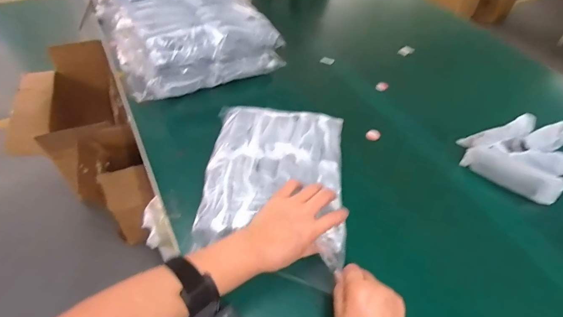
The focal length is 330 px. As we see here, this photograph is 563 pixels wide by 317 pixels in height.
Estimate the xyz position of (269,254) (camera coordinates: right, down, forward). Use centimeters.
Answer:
(-1.4, 11.3, 38.8)

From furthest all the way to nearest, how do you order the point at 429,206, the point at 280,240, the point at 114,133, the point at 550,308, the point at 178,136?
1. the point at 114,133
2. the point at 178,136
3. the point at 429,206
4. the point at 550,308
5. the point at 280,240

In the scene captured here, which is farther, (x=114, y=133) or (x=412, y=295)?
(x=114, y=133)

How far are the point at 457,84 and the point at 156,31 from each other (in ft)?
2.716

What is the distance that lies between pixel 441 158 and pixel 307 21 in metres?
0.705

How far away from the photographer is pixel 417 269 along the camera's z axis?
2.097 ft

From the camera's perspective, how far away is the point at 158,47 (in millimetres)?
587

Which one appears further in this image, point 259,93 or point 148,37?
point 259,93

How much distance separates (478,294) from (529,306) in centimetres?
7.3

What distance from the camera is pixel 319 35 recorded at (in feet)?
3.961

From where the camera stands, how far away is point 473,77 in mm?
959

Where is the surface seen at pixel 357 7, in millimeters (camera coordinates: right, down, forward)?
(362, -716, 1569)

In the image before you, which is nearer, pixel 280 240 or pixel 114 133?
pixel 280 240

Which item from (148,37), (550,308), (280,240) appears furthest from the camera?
(148,37)

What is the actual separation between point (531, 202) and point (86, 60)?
62.31 inches

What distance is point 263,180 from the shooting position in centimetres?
47.3

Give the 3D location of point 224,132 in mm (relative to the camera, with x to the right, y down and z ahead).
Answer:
(-92, -42, 531)

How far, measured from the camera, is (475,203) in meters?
0.611

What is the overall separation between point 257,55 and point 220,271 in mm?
487

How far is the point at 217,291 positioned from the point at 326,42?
976 mm

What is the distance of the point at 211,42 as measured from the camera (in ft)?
2.063

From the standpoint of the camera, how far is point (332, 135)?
22.19 inches

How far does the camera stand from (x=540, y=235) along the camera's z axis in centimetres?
55.0
